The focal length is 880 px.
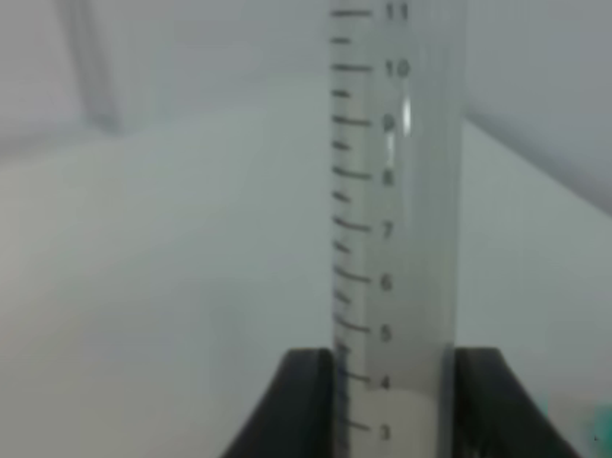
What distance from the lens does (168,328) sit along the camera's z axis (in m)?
0.494

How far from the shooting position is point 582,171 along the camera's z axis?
0.628m

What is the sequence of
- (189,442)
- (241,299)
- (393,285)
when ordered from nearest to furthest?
(393,285)
(189,442)
(241,299)

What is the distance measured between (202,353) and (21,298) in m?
0.112

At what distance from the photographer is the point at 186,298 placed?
1.685 ft

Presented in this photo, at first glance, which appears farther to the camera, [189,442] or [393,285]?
[189,442]

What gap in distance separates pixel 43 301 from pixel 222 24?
27.5cm

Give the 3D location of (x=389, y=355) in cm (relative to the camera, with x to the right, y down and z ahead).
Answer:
(1.0, 1.5, 10.5)

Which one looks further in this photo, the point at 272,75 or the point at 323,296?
the point at 272,75

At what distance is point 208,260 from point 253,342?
76 mm

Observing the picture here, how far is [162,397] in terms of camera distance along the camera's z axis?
45.5 cm

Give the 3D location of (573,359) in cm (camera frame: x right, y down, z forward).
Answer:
(14.0, 6.9, 46.0)

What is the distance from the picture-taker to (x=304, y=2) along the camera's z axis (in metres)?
0.707

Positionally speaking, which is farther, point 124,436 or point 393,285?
point 124,436

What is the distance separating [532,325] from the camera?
0.486 meters

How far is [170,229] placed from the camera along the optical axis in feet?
1.846

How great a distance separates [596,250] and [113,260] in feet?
0.973

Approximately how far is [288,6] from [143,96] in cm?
13.6

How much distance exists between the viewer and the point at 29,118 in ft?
2.116

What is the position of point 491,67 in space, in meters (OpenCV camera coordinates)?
(0.144, -0.125, 0.672)

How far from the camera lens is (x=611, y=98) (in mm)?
581

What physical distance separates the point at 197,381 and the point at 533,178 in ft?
0.909

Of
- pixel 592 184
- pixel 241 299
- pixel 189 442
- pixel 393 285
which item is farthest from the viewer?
pixel 592 184
